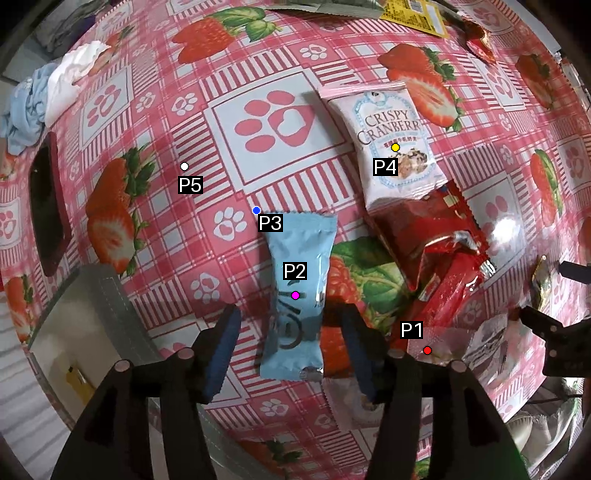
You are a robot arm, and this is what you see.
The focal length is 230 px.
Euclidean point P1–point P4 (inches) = 4.2
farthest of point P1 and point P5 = point P5
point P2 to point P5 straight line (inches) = 4.0
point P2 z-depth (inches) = 4.5
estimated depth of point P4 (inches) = 3.9
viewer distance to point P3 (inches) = 4.8
